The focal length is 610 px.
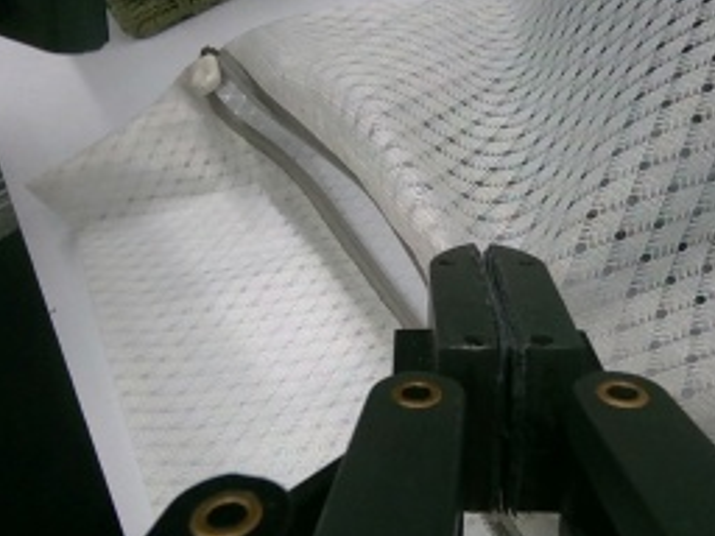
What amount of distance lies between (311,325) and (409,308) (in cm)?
3.1

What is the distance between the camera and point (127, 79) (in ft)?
0.975

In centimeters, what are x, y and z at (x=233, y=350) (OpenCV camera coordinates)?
(-3.8, 2.5, 19.4)

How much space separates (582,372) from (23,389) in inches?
12.85

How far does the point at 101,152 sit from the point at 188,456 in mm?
135

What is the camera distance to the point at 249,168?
0.782ft

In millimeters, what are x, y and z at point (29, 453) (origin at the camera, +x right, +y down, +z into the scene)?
(-159, 91, 318)

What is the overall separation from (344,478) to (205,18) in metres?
0.304

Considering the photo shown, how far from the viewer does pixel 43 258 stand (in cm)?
24.1

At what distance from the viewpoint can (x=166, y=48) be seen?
0.306 meters

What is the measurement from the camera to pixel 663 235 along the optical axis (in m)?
0.133

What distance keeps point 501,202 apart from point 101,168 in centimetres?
16.4

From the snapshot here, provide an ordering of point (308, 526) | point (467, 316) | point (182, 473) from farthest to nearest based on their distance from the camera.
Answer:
1. point (182, 473)
2. point (467, 316)
3. point (308, 526)

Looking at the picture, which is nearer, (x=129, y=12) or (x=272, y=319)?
(x=272, y=319)

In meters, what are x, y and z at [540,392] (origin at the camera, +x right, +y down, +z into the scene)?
(0.024, 0.016, 0.076)

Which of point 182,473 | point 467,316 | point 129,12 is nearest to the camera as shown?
point 467,316

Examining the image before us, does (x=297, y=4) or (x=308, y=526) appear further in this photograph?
(x=297, y=4)

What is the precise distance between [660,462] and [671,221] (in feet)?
0.299

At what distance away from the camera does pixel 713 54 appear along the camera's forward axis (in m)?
0.137

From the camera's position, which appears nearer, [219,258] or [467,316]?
[467,316]

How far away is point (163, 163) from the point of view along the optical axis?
246mm

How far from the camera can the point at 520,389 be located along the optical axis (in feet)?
0.254

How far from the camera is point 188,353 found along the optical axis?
19.8 centimetres
